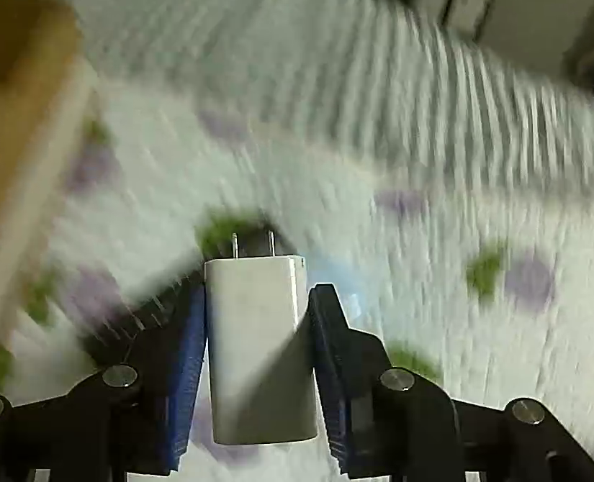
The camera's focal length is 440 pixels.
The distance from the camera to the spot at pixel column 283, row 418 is 11.4 cm.
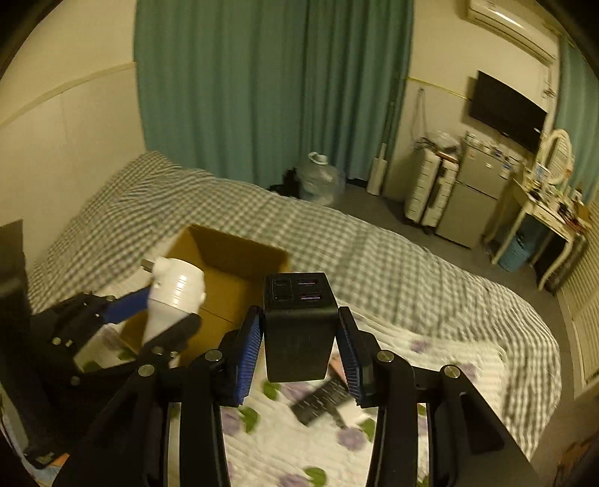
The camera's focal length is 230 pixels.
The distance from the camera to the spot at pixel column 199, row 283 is 17.0 cm.
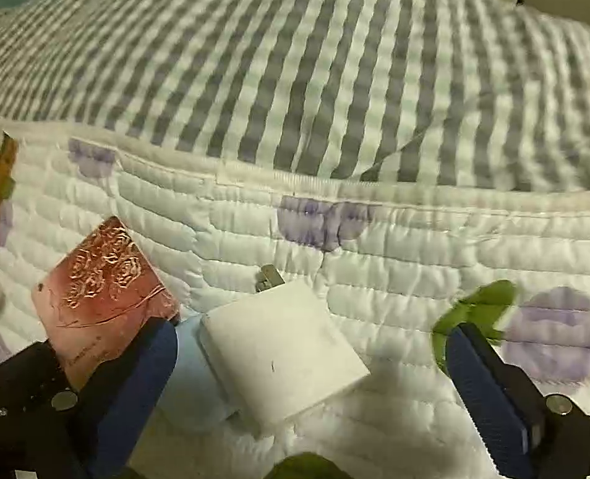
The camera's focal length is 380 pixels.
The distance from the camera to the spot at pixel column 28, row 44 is 30.8 cm.
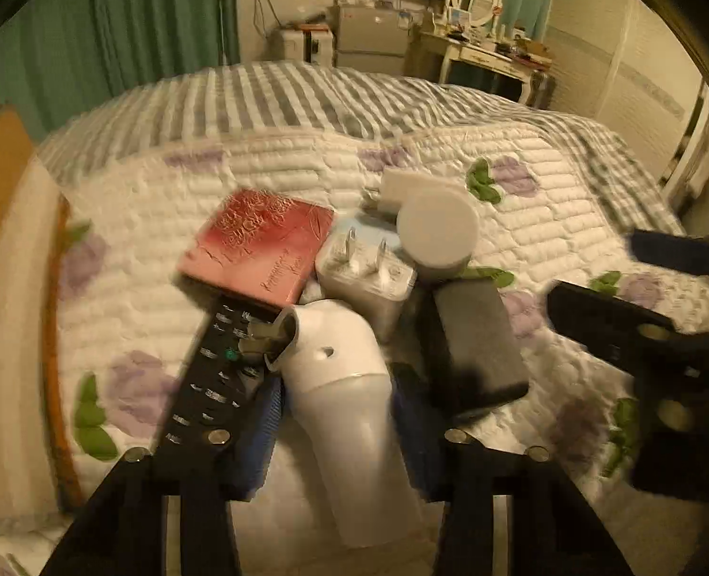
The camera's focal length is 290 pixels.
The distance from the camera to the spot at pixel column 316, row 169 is 18.3 cm.
